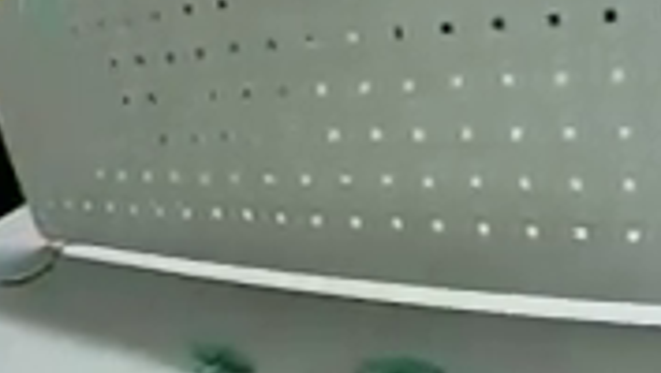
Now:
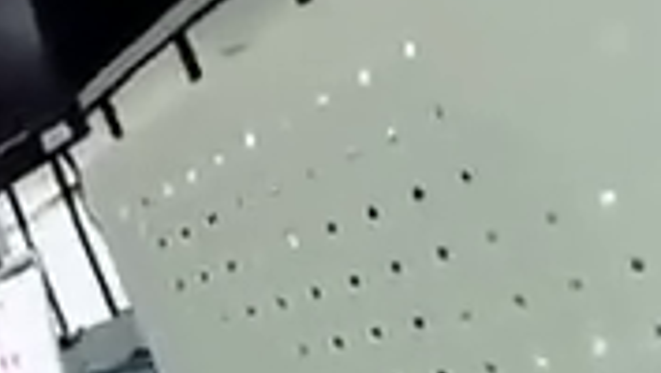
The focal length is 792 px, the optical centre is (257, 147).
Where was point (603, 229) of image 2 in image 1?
out of view
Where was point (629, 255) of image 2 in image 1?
out of view
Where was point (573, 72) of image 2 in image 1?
out of view
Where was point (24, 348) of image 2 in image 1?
out of view
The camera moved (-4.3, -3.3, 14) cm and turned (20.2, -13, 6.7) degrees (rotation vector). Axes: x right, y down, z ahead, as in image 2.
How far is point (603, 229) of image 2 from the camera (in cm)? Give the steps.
Same point in image 1: out of view, so can't triangulate
Estimated depth: about 25.5 cm
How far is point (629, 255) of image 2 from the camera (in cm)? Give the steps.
Same point in image 1: out of view, so can't triangulate
Estimated depth: about 24.9 cm
